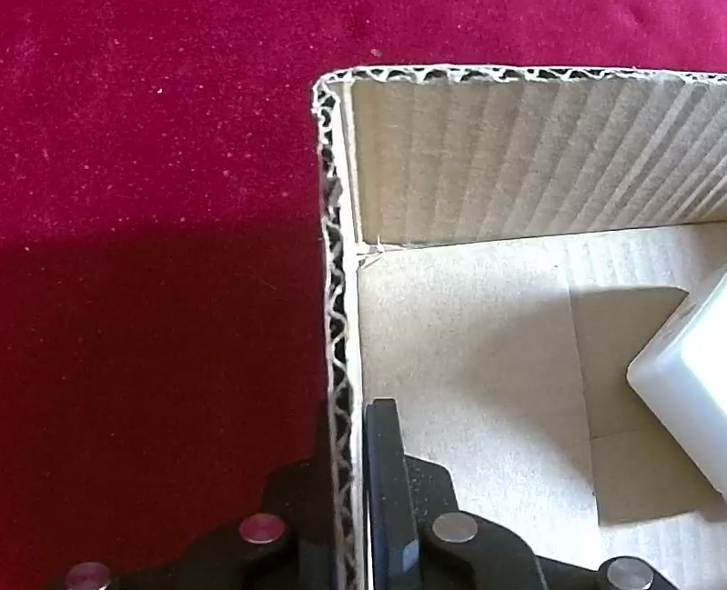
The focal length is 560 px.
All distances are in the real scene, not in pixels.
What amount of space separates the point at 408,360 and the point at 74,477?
0.094m

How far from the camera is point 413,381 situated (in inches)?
5.33

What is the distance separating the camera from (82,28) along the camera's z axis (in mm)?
183

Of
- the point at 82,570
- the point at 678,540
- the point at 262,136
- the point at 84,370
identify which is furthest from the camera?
the point at 262,136

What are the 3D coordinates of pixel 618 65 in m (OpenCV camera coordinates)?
(0.089, -0.079, 0.168)

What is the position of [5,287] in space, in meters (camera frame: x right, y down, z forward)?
(-0.111, -0.001, 0.148)

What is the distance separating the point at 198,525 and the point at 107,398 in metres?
0.042

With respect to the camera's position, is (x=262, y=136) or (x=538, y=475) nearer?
(x=538, y=475)

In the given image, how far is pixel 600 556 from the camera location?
0.119 m

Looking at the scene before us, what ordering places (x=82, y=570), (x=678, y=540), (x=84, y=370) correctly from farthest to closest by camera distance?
(x=84, y=370)
(x=678, y=540)
(x=82, y=570)

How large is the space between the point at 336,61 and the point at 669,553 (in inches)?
6.92

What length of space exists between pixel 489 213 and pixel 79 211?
4.75 inches

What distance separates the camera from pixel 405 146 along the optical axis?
103 mm

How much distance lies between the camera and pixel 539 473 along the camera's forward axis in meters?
0.127

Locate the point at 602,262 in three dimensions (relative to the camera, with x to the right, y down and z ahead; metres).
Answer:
(0.066, -0.008, 0.144)

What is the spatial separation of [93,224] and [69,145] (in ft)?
0.115

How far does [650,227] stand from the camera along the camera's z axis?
0.146 meters

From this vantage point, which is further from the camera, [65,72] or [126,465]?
[65,72]

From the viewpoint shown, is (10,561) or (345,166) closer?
(345,166)

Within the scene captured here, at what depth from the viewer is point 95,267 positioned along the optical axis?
0.490ft

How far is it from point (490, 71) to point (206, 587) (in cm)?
9.0

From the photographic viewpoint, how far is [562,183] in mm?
120

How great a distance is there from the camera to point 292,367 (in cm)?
14.0
